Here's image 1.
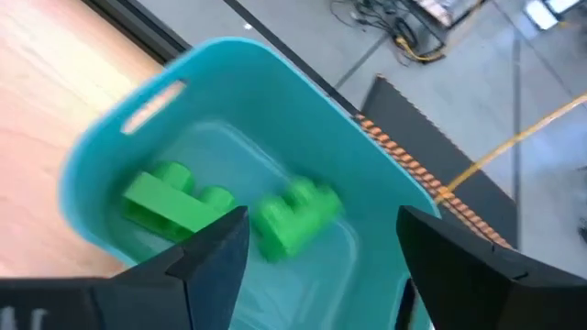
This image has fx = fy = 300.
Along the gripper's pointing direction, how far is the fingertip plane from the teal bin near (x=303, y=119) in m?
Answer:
0.112
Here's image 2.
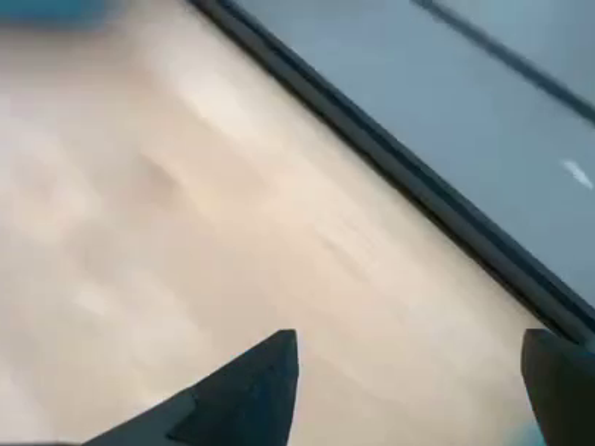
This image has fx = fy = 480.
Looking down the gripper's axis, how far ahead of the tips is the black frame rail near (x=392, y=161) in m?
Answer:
0.224
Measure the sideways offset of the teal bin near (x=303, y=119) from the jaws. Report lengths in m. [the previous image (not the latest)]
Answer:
left 0.005
